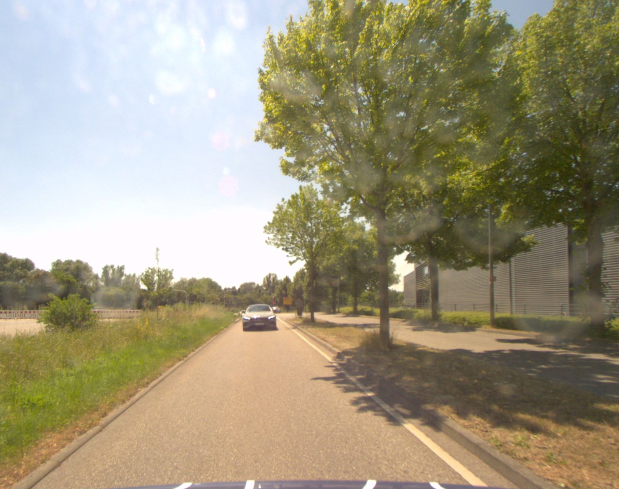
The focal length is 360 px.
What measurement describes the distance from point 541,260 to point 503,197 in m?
19.7

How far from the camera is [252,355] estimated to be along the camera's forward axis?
1034 centimetres

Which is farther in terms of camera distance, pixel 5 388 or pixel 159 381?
pixel 159 381

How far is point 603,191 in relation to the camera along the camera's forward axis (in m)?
11.6

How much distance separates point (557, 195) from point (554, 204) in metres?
0.53

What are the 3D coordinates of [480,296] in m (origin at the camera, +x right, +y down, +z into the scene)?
(17.87, 5.91, 41.47)

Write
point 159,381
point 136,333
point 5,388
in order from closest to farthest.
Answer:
point 5,388 → point 159,381 → point 136,333

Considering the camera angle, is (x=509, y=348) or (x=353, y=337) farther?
(x=353, y=337)

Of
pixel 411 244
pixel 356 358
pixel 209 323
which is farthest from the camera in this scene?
pixel 209 323

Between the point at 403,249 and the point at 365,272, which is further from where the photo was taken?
the point at 365,272

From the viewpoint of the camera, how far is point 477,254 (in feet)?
64.2

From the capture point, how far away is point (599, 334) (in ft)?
36.3

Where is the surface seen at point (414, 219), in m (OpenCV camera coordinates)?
(5.05, -1.10, 19.62)

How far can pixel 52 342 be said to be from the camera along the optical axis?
8.70 metres

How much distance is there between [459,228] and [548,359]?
9541mm

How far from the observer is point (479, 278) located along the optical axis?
42015 millimetres

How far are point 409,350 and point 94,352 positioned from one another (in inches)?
329

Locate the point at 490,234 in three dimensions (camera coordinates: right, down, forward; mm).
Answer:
(6981, -235, 15813)

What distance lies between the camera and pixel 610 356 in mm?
8956

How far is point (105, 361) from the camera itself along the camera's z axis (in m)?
8.03

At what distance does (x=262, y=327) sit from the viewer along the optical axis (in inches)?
783

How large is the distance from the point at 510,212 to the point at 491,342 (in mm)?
4815

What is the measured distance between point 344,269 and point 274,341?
2226 cm
